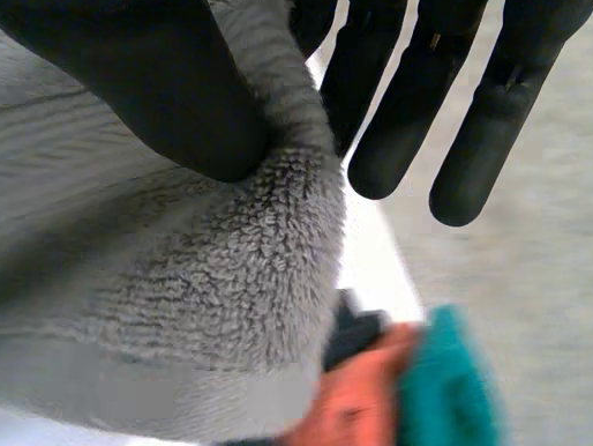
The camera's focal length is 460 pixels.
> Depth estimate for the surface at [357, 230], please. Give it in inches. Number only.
23.3
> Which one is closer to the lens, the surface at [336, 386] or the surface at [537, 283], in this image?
surface at [336, 386]
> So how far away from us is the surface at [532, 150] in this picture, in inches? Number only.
21.5
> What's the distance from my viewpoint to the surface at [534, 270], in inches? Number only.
22.5
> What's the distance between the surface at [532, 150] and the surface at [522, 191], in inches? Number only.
2.0
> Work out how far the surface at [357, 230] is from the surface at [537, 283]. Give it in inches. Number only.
9.5
